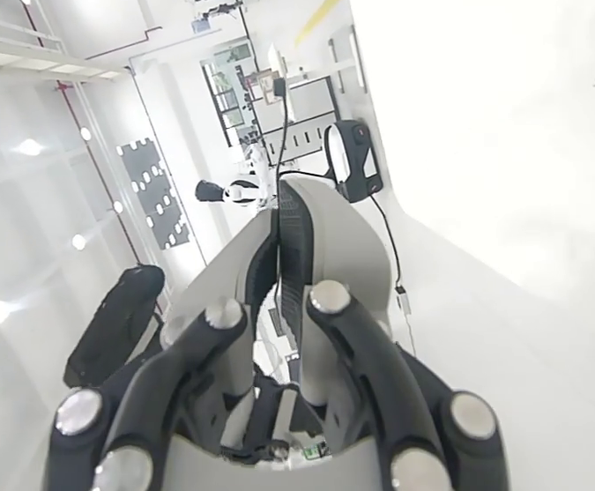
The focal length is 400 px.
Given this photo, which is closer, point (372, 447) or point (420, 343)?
point (372, 447)

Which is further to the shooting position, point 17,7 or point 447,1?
point 17,7

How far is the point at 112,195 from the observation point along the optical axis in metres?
7.267

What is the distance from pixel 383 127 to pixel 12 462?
19.003 ft

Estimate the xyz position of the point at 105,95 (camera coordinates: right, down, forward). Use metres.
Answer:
(-3.661, -2.883, 6.960)

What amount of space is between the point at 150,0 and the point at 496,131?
24.382 feet

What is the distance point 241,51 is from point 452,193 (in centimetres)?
688.3

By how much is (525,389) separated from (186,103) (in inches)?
261.49

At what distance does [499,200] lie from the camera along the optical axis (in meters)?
0.412

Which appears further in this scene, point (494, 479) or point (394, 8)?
point (394, 8)

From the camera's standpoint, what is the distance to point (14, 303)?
16.504ft

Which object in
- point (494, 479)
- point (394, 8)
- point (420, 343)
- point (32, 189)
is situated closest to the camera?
point (494, 479)

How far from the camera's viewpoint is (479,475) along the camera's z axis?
69mm

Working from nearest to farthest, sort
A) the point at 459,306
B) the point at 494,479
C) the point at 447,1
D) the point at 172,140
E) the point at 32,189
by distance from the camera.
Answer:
the point at 494,479
the point at 447,1
the point at 459,306
the point at 32,189
the point at 172,140

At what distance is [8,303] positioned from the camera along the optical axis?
195.51 inches

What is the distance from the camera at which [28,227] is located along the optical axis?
5.533 meters

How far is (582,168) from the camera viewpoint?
0.290 metres

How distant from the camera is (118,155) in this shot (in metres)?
7.234

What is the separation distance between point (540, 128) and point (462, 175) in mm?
154

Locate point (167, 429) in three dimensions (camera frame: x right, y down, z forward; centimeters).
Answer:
(-2.2, 3.0, 6.9)

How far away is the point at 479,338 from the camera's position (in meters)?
2.359

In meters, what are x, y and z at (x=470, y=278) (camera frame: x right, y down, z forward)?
(0.935, 0.160, 2.222)

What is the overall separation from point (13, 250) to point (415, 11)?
20.569 feet
